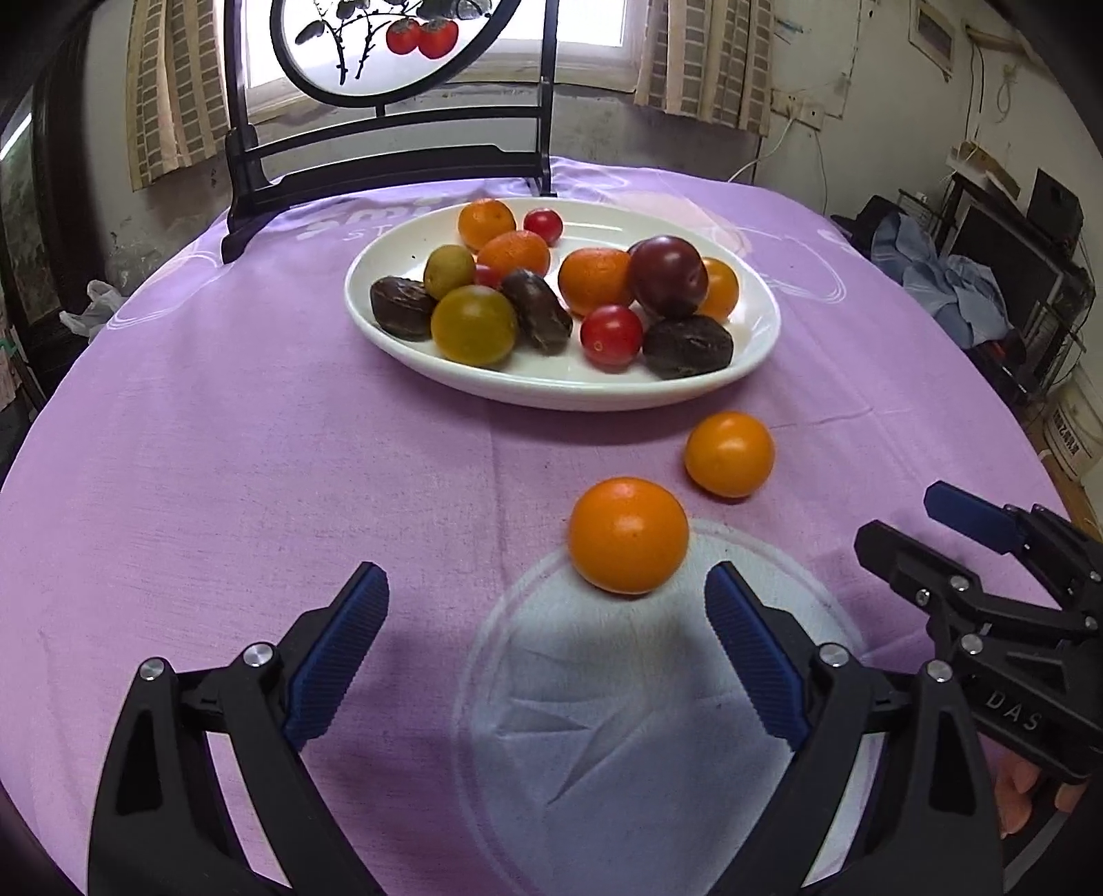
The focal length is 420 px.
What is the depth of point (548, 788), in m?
0.095
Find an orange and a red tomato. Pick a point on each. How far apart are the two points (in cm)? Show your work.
Orange: pixel (626, 530), depth ≈ 12.2 cm
Red tomato: pixel (611, 334), depth ≈ 18.5 cm
Gap in the image plane ≈ 7.7 cm
Depth gap = 18.5 - 12.2 = 6.3 cm
Distance = √(gap in the image plane² + depth gap²) = √(7.7² + 6.3²) = 9.9 cm
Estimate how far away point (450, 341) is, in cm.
17.6
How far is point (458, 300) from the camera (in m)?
0.173
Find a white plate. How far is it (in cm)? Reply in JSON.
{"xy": [603, 225], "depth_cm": 30.7}
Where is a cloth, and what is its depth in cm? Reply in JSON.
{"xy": [530, 732], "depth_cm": 10.7}
